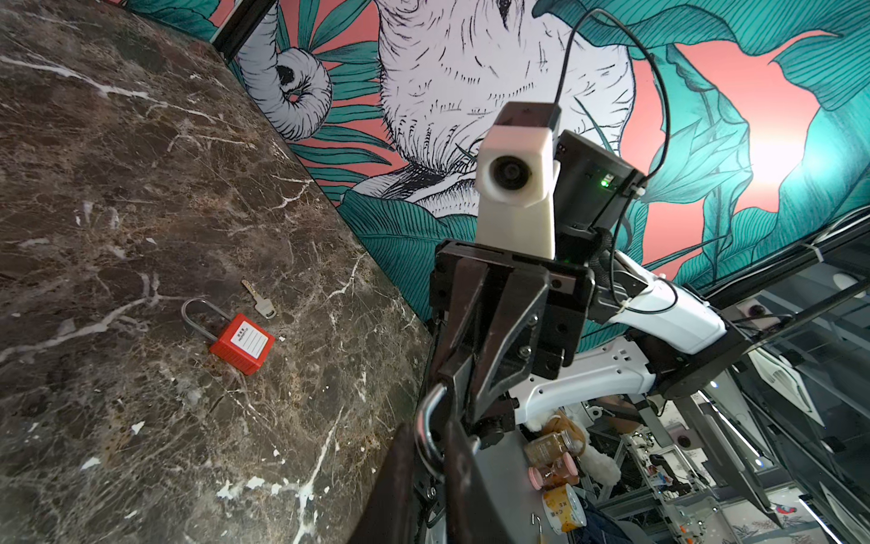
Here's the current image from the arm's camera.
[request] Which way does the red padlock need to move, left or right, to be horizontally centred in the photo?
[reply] Right
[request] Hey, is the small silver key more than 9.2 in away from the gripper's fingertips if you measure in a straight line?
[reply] Yes
